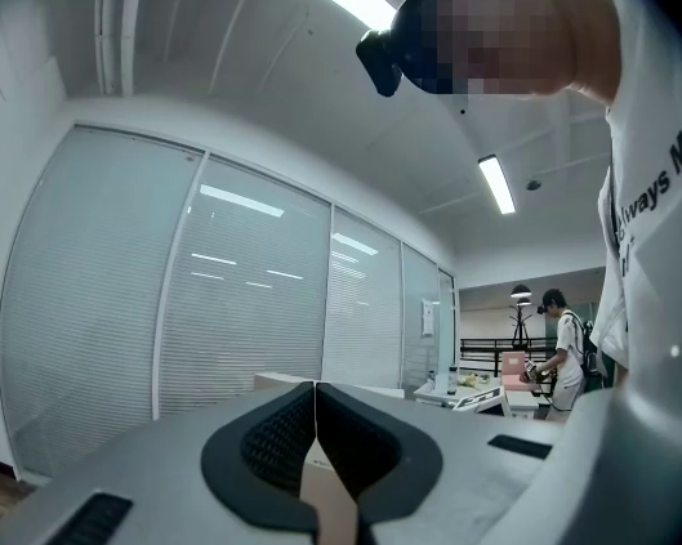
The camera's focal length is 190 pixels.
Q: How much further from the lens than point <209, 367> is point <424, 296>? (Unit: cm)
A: ~178 centimeters.
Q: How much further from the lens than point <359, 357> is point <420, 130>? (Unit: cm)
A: ~52 centimeters.
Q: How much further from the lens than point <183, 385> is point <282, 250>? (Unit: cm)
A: ~59 centimeters.
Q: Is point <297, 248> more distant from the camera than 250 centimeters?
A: No.
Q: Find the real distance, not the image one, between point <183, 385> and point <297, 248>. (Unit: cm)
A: ~119 centimeters.
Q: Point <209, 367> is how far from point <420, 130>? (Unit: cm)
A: ~327 centimeters.
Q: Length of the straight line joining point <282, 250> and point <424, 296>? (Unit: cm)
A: ~213 centimeters.
